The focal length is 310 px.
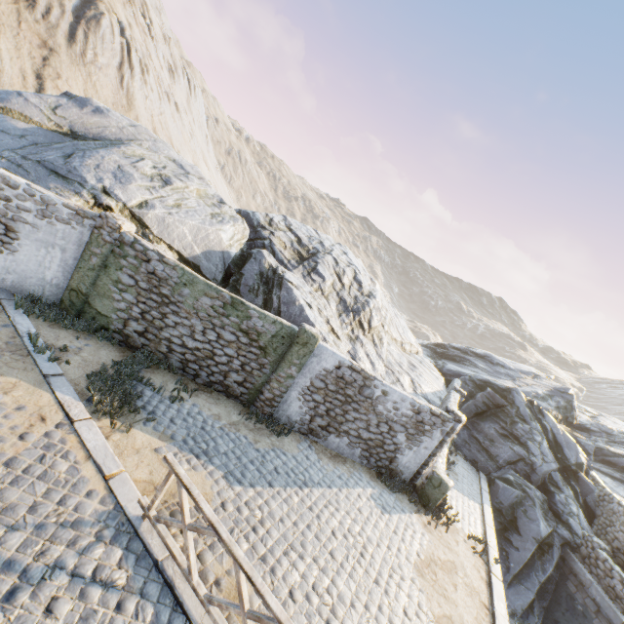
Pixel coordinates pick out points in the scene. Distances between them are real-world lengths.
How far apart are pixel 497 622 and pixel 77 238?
1456 cm

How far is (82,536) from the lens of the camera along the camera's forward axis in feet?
15.3

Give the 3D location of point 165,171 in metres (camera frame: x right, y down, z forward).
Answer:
(-5.84, -5.61, 12.42)

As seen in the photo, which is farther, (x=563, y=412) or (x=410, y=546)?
(x=563, y=412)

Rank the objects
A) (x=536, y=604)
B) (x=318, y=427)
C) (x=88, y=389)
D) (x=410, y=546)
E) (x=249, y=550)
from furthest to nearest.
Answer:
(x=536, y=604) → (x=318, y=427) → (x=410, y=546) → (x=88, y=389) → (x=249, y=550)

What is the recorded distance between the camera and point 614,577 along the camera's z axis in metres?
12.5

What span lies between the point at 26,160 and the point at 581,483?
26.9m

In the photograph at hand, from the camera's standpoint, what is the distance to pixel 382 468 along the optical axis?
1091 centimetres

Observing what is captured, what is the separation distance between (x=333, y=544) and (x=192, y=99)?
77.1m

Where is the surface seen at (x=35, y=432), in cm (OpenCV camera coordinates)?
(-498, 217, 562)

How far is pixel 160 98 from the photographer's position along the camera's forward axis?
36000mm

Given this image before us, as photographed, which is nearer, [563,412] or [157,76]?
[563,412]

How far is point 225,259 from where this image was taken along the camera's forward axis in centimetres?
1255

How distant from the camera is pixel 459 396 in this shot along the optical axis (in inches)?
622

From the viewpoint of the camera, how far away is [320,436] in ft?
34.2

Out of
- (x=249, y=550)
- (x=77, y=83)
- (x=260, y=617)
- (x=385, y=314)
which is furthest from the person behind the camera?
(x=77, y=83)

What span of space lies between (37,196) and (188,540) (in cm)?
883

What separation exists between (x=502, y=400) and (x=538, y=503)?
211 inches

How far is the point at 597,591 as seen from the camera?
1247 cm

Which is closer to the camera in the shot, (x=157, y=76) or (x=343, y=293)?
(x=343, y=293)

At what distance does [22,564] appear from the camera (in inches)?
159

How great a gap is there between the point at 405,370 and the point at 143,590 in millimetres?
14789

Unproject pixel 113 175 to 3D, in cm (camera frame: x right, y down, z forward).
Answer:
(-653, -448, 1027)
